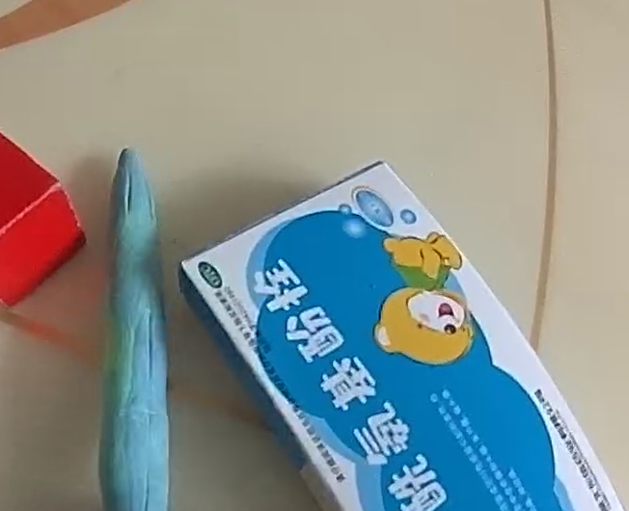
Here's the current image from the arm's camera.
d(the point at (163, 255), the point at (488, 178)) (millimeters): 104
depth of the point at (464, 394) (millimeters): 122
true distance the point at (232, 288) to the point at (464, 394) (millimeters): 55
